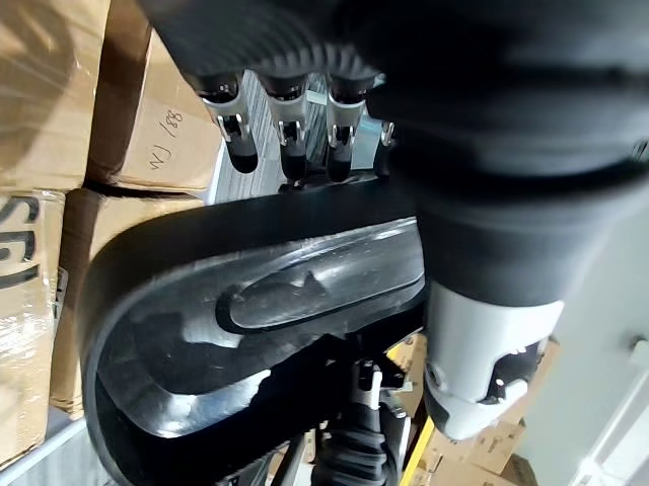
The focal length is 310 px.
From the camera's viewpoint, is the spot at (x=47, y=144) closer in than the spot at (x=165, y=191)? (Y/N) Y
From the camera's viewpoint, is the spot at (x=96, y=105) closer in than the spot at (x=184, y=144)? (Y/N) Y
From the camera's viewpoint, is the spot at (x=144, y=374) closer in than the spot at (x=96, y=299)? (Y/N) N
